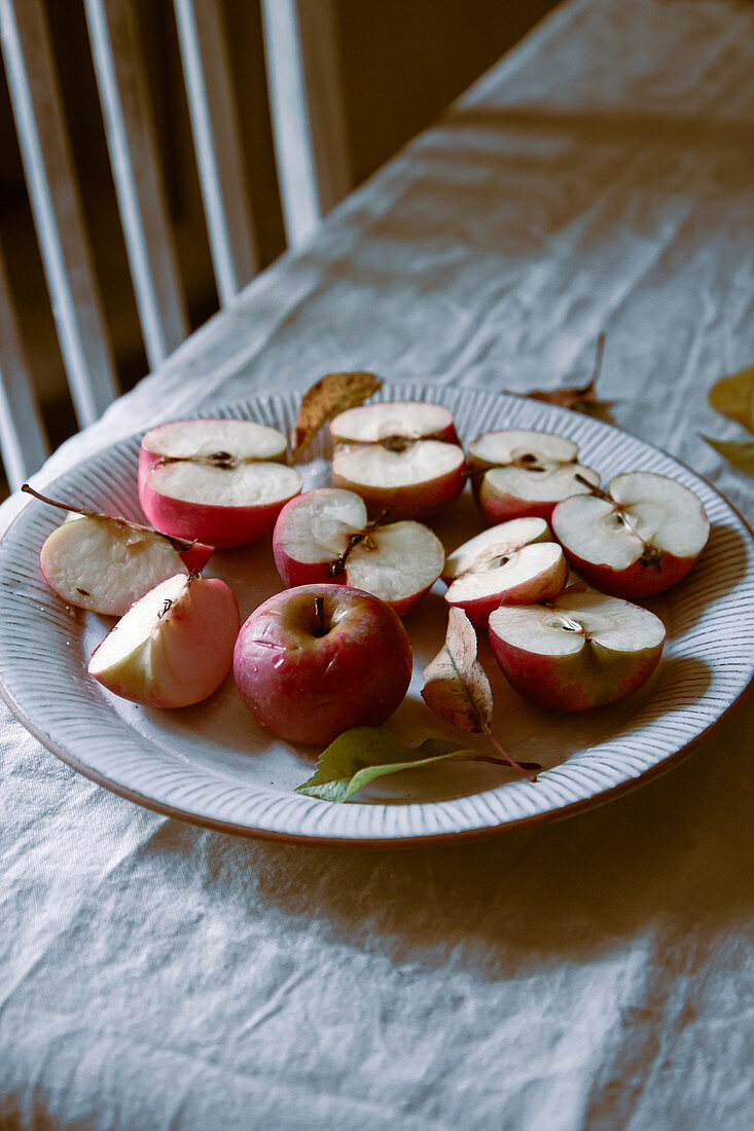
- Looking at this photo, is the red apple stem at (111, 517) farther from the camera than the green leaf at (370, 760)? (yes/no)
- yes
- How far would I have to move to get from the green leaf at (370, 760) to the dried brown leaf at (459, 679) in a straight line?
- It's about 4.8 cm.
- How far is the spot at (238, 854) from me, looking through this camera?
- Around 54.5 cm.
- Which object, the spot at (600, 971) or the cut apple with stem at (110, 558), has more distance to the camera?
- I'd go with the cut apple with stem at (110, 558).
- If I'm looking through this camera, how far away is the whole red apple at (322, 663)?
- Around 55.3 cm.
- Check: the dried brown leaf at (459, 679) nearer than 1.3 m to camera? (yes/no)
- yes
